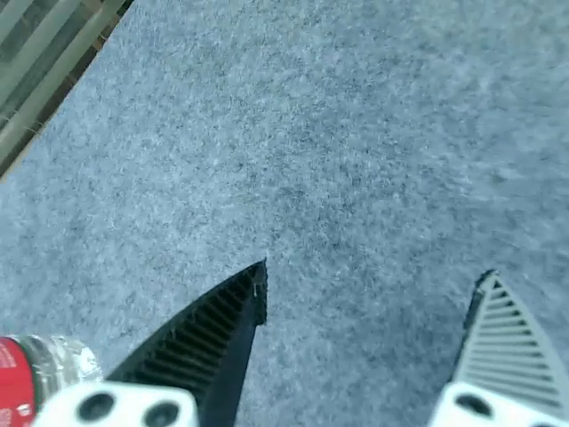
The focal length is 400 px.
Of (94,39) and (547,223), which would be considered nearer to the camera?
(547,223)

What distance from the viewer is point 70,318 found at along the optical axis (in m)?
0.21

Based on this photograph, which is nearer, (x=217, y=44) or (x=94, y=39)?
(x=217, y=44)

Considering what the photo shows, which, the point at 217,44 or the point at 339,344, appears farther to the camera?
the point at 217,44

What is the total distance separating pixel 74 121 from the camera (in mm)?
259

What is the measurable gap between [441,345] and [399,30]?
5.01 inches

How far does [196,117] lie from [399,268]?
13.0 centimetres

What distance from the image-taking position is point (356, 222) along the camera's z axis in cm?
15.9

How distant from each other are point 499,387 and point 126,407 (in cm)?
7.1

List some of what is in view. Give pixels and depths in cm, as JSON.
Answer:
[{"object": "red label", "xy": [27, 383], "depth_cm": 14.9}]

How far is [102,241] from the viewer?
0.716 ft

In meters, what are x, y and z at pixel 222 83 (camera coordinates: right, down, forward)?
(-0.032, -0.068, 0.210)

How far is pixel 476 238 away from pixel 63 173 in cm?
23.3

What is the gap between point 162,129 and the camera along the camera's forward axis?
0.725 feet

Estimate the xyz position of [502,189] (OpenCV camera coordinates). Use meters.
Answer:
(0.075, -0.008, 0.138)

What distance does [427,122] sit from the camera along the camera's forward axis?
0.513 feet

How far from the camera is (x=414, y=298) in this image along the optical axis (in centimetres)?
14.2

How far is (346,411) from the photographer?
0.14 meters
